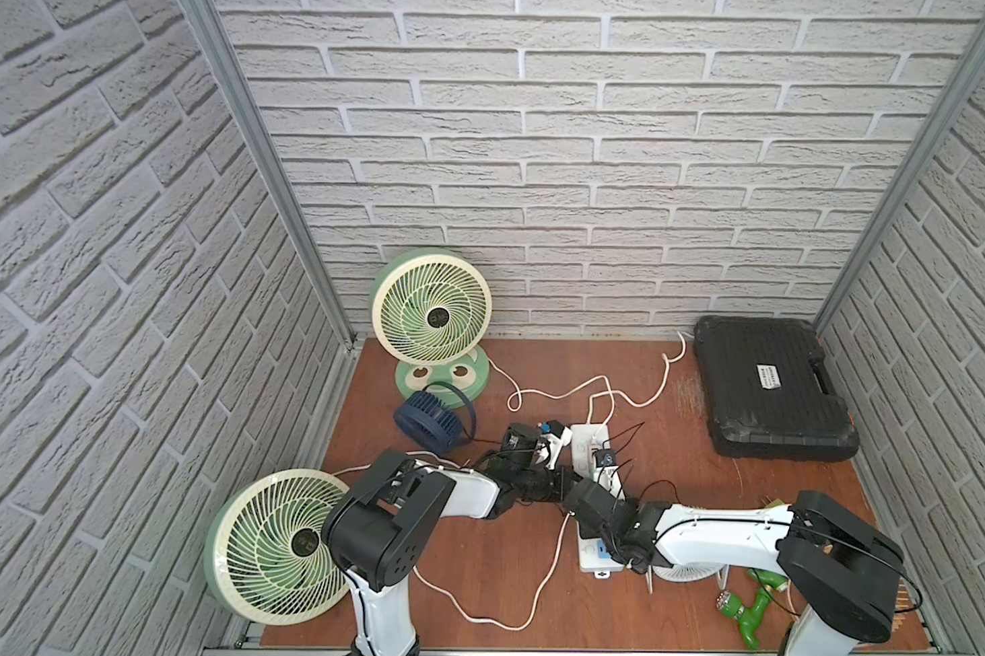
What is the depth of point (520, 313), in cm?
121.1
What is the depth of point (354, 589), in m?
0.546
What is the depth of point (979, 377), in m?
0.774
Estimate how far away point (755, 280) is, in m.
1.142
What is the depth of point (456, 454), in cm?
101.2
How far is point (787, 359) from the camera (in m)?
1.094
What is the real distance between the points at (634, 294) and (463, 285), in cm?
43.4
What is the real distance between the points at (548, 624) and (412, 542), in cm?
41.2
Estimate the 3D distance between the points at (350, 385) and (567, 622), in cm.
71.6
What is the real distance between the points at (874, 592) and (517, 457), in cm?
48.8
